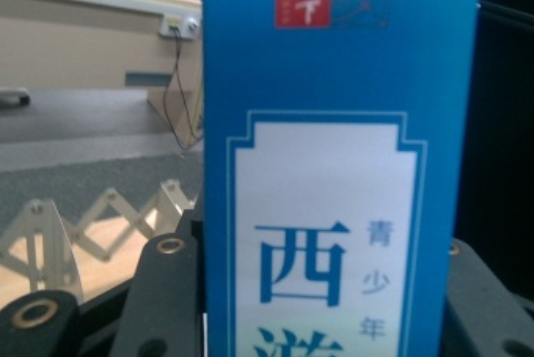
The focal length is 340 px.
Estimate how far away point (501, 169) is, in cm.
101.0
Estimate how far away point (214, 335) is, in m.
0.07
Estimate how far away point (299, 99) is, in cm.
5.4
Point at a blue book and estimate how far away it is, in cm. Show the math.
Pixel: (338, 57)
Edges: (206, 171), (457, 171)
Span in pixels = 457 - 206 = 251 px
True span ≈ 4.0 cm
Depth = focal length × true span / span in pixels = 340 × 4.0 / 251 = 5.4 cm
